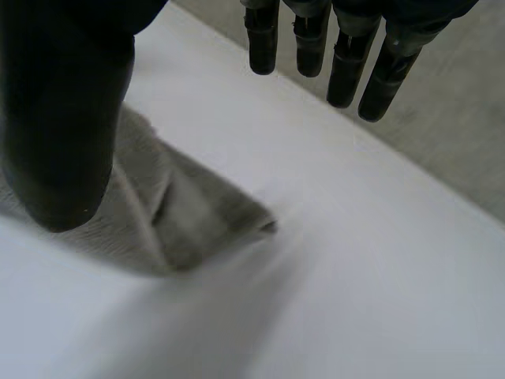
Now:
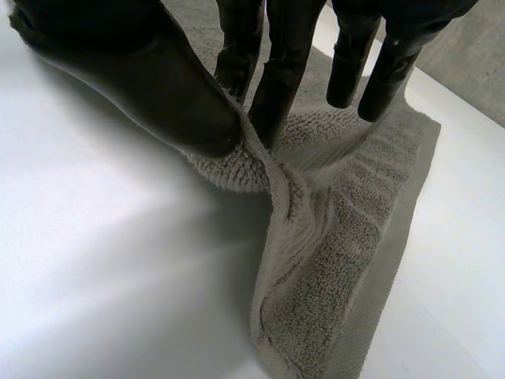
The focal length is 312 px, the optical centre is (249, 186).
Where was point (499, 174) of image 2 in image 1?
[372, 191]
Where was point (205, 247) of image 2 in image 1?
[83, 350]
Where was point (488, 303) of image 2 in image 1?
[350, 325]
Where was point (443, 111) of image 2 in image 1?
[328, 135]
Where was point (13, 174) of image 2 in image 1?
out of view
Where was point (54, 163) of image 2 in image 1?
out of view
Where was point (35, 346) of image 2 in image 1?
out of view
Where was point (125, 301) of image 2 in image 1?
out of view
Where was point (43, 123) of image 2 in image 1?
out of view
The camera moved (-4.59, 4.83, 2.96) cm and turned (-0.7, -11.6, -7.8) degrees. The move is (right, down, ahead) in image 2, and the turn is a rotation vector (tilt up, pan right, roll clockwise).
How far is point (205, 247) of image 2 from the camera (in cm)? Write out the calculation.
Same point in image 1: (83, 350)
Lens distortion: small
Without the rotation = (83, 350) rotated by (0.7, 11.6, 7.8) degrees = (140, 314)
Parallax in y = 314 - 247 = 67 px
Pixels from centre = 314 - 186 = 128 px
Depth = (focal length · move down - pixels from centre · move ahead) / parallax = (312 · 4.83 - 128 · 2.96) / 67 = (1506.96 - 378.88) / 67 = 1128.08 / 67 = 16.8 cm
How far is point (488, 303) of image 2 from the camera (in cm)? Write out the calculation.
Same point in image 1: (350, 325)
Lens distortion: small
Without the rotation = (350, 325) rotated by (0.7, 11.6, 7.8) degrees = (403, 350)
Parallax in x = 403 - 488 = -85 px
Pixels from centre = 403 - 249 = 154 px
Depth = (focal length · move right - pixels from centre · move ahead) / parallax = (312 · (-4.59) - 154 · 2.96) / (-85) = (-1432.08 - 455.84) / (-85) = -1887.92 / (-85) = 22.2 cm
